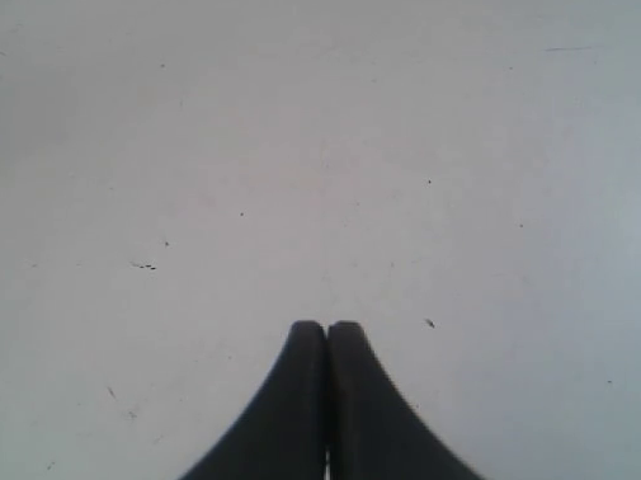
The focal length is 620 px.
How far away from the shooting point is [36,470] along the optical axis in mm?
262

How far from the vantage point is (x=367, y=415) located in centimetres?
8.5

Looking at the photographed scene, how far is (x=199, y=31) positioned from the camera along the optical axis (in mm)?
480

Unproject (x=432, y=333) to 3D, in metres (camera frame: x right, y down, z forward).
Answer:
(0.046, 0.038, 0.260)

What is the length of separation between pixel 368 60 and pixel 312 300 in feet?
0.620

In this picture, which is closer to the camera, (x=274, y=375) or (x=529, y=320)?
(x=274, y=375)

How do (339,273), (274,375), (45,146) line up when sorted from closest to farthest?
1. (274,375)
2. (339,273)
3. (45,146)

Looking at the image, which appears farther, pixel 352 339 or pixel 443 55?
pixel 443 55

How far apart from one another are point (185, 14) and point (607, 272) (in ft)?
1.275

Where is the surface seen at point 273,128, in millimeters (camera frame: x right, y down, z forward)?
(-28, -67, 373)

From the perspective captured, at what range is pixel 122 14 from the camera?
531 millimetres

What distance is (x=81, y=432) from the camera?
26.9 cm

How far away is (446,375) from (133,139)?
256mm

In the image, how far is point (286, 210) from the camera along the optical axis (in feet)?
1.066

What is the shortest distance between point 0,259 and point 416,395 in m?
0.244

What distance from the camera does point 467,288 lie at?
27.0cm

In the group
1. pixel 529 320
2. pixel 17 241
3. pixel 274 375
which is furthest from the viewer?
pixel 17 241

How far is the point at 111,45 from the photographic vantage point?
0.497 m

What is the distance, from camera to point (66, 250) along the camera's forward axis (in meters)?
0.343

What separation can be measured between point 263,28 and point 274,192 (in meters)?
0.183

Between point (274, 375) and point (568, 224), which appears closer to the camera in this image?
point (274, 375)

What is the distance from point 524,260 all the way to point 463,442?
8.5 cm

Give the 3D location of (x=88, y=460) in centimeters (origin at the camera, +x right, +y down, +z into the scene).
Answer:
(-9.4, 8.8, 26.0)
